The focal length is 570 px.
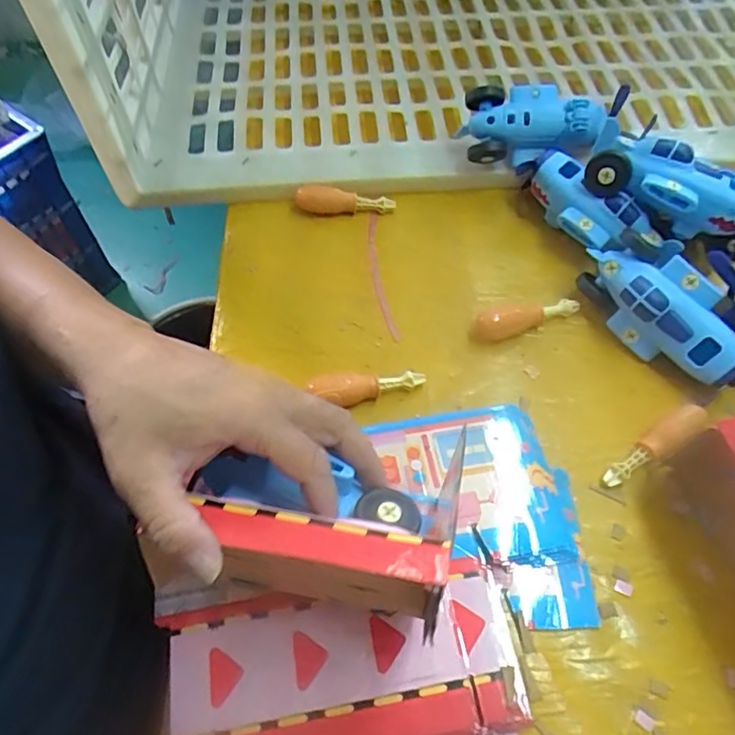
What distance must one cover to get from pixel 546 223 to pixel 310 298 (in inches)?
9.55

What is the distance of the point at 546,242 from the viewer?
1.791ft

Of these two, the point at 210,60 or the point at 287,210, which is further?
the point at 210,60

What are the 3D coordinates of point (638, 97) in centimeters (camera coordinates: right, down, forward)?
(30.7, -30.6, 64.4)

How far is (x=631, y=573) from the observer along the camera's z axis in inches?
15.33

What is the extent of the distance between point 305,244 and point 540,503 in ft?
1.03

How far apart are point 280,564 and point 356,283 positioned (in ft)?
0.89

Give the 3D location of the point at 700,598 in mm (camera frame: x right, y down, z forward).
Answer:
(223, 155, 379)

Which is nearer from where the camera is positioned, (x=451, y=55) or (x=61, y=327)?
(x=61, y=327)

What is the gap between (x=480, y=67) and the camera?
2.202 ft

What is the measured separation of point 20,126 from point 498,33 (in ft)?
2.90

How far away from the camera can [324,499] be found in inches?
11.45

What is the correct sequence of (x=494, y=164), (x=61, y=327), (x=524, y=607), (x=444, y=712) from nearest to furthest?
(x=61, y=327), (x=444, y=712), (x=524, y=607), (x=494, y=164)

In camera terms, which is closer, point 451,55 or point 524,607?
point 524,607

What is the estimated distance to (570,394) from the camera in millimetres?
460

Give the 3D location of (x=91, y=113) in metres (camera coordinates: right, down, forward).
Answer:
(-0.233, -0.215, 0.480)

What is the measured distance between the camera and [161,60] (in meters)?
0.65

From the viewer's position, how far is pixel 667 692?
35.2cm

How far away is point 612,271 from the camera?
0.47 meters

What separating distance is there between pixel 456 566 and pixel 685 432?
199 mm

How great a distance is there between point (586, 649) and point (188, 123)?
607 mm

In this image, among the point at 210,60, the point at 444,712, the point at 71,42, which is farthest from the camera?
the point at 210,60

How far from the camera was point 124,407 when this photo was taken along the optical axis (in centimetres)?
27.1
